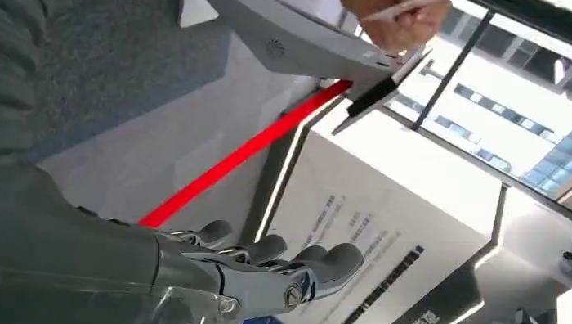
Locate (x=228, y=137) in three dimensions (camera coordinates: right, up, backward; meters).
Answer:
(-0.477, 0.197, -2.889)

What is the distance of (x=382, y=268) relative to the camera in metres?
3.798

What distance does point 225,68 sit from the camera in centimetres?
227.0

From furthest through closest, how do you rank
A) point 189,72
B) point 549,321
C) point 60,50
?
point 549,321 → point 189,72 → point 60,50

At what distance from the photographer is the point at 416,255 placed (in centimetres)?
350.2

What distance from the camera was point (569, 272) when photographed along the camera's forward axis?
9.356ft

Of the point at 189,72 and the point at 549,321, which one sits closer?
the point at 189,72

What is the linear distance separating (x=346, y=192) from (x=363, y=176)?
0.281m

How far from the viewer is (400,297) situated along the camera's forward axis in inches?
150.98

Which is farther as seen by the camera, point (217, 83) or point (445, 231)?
point (445, 231)

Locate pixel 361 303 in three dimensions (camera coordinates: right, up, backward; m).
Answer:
(0.892, -1.677, -4.204)

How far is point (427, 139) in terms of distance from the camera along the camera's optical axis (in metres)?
4.095

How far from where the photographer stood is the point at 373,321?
166.27 inches

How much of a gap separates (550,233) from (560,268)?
0.457 meters

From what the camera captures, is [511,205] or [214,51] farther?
[511,205]

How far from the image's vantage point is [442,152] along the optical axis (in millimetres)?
3932

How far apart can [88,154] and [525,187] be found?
13.256 ft

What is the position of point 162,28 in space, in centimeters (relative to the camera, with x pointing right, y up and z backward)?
(-56.9, 61.3, -159.9)

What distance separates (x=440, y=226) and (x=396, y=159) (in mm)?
747

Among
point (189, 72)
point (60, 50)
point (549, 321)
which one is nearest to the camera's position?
point (60, 50)

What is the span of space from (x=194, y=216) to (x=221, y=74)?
1.409 metres

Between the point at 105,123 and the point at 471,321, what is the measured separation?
3.599m

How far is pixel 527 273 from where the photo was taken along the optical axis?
114.58 inches
